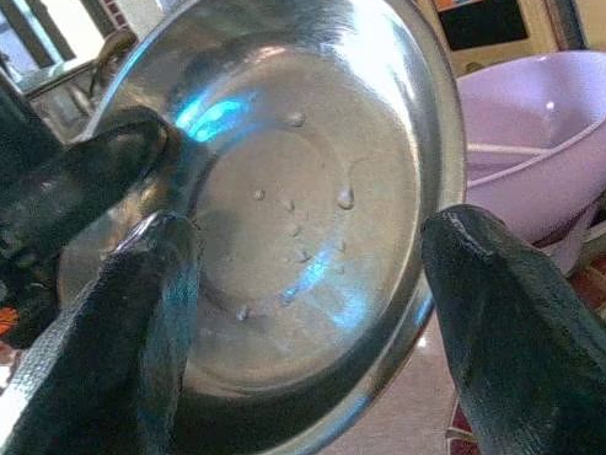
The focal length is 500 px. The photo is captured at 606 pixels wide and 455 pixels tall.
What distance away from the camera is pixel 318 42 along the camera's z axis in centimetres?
16.7

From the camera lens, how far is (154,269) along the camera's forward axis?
74 millimetres

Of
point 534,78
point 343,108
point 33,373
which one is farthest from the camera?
point 534,78

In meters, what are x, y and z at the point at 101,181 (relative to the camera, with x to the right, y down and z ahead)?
(-0.079, -0.018, 0.188)

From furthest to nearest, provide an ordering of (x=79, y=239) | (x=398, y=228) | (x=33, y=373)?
(x=79, y=239)
(x=398, y=228)
(x=33, y=373)

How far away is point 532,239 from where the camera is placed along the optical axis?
22.4 centimetres

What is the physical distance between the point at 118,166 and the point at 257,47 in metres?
0.073

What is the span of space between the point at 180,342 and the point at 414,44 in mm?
90

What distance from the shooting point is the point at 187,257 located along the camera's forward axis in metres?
0.091

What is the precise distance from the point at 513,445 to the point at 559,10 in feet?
0.958

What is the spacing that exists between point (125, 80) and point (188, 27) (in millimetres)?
36

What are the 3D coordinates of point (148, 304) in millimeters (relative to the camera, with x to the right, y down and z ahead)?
(-21, 11, 67)

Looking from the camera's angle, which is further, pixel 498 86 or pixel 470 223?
pixel 498 86

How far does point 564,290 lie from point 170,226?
0.209 ft

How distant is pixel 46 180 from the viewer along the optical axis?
7.02 inches

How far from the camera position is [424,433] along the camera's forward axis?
0.655 ft

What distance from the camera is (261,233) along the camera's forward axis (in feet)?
0.578

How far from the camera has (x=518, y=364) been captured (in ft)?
0.224

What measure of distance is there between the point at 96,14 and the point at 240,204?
33.10 inches

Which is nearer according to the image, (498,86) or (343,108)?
(343,108)

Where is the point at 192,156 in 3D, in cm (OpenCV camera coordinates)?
(-4.7, -3.0, 20.3)

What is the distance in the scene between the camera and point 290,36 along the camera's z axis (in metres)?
0.175
